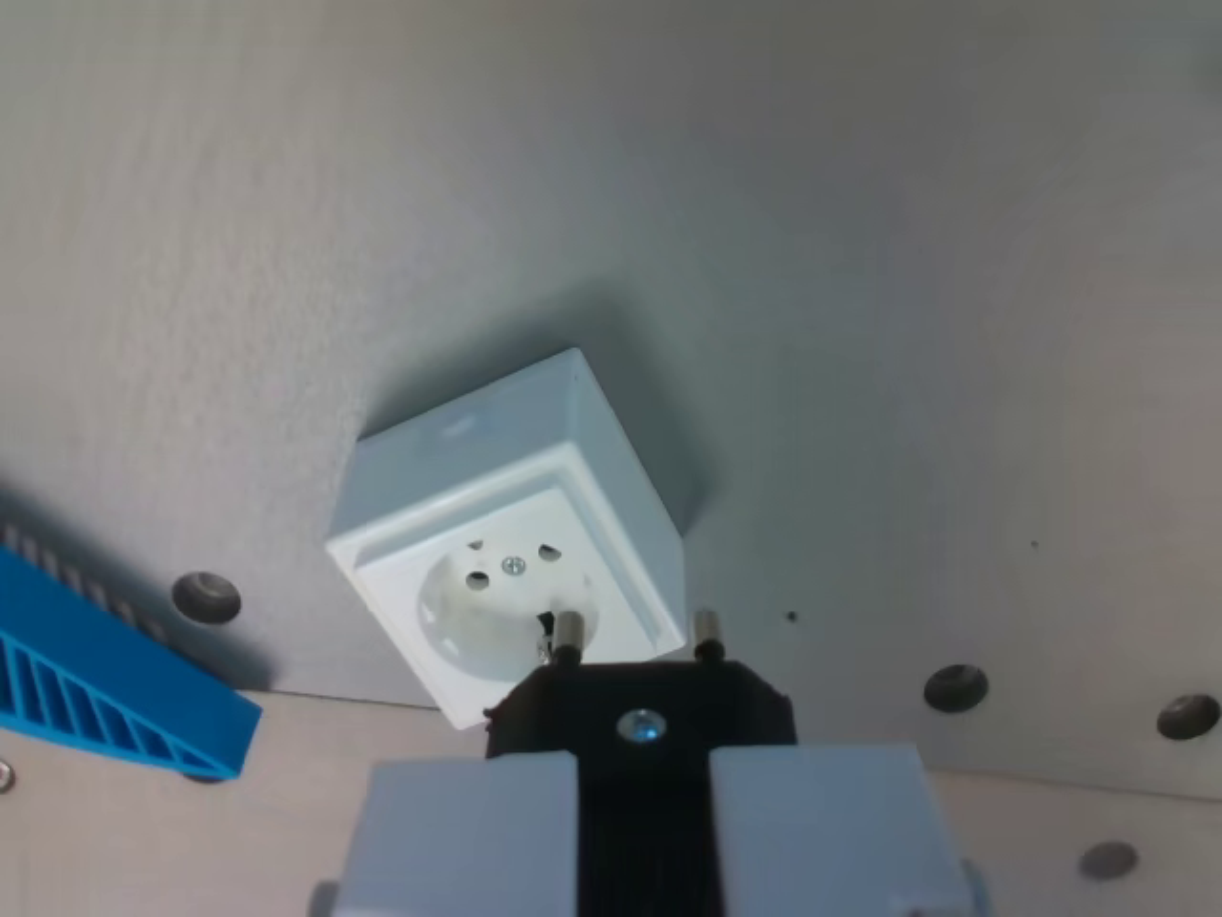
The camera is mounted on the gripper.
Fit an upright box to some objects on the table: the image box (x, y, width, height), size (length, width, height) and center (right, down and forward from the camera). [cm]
1. white power socket: [327, 350, 360, 378]; [6.1, 5.9, 5.0]; [-2.1, 1.6, 27.6] cm

